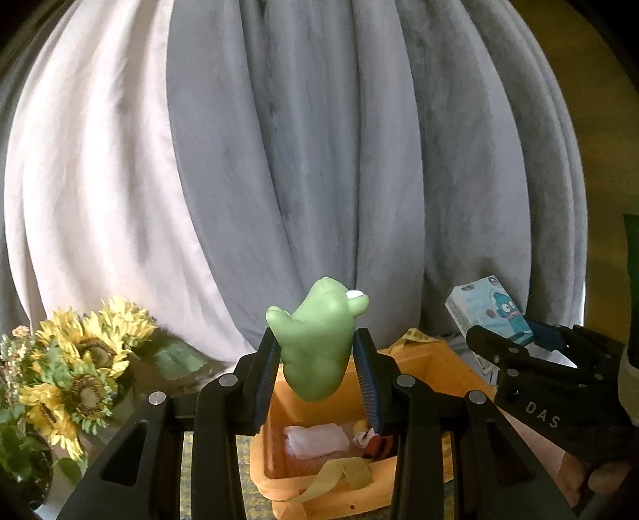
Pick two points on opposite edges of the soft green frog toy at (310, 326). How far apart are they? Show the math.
Real size: about 6.1 cm
Edges: (290, 387), (328, 277)
Size in the image = sqrt((328 - 290)^2 + (387 - 277)^2) = 116 px
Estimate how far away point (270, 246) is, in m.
0.293
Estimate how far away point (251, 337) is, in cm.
42.3
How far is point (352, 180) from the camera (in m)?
0.312
